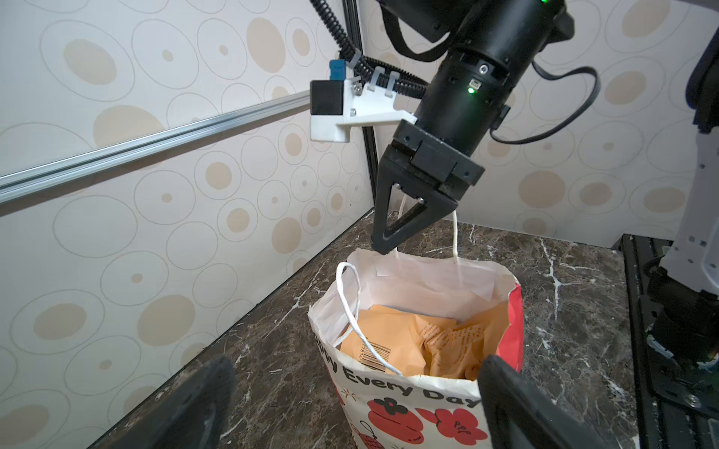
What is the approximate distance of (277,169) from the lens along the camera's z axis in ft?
2.293

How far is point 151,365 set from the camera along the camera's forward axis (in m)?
0.536

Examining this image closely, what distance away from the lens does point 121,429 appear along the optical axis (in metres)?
0.469

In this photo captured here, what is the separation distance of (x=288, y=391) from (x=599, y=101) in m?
0.852

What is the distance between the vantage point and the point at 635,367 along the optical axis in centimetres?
39.4

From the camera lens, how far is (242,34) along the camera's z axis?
1.849ft

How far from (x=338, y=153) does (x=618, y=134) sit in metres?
0.713

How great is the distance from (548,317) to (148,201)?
2.637 feet

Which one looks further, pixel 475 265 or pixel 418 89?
pixel 475 265

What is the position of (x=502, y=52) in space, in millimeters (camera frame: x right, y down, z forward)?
(95, -105, 163)

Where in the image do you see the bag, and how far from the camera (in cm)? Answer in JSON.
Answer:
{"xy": [408, 408], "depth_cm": 21.7}

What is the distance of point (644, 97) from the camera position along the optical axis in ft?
1.655

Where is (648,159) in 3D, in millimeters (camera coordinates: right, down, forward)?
(630, -131, 540)

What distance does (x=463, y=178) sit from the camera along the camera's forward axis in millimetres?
168

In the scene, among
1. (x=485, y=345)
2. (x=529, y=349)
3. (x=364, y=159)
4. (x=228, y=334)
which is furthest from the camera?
(x=364, y=159)

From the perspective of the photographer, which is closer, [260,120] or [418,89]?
[418,89]

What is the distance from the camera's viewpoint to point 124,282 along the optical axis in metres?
0.484

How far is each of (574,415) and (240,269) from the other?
703 millimetres
